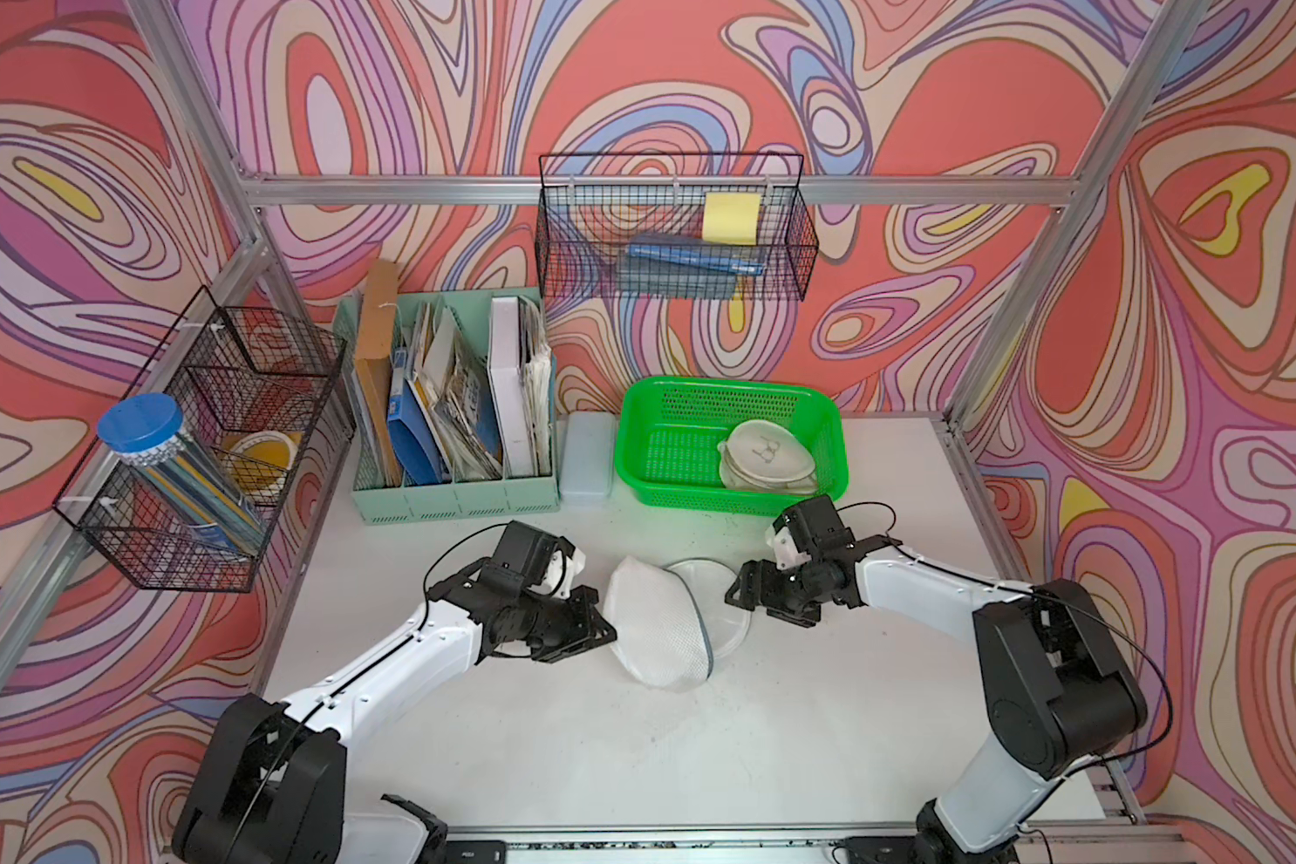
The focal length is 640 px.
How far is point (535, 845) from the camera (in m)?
0.78
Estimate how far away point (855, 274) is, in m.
1.03
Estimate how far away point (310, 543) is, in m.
1.08
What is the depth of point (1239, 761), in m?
0.69
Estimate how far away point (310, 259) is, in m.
1.01
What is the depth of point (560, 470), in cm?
111.4
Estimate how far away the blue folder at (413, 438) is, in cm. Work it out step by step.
Opposite edges: (394, 392), (432, 484)
True size ≈ 16.0 cm
Size in pixels = √((432 − 394)² + (484 − 392)²) = 100 px
Depth = focal length × true size ÷ size in pixels = 640 × 16.0 ÷ 100 = 102.4 cm
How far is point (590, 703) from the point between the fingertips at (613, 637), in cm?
12.2
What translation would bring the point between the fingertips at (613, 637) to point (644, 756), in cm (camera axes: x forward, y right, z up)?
0.7, 4.1, -15.7
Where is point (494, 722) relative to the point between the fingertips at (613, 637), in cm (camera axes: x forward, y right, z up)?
3.1, -16.1, -12.2
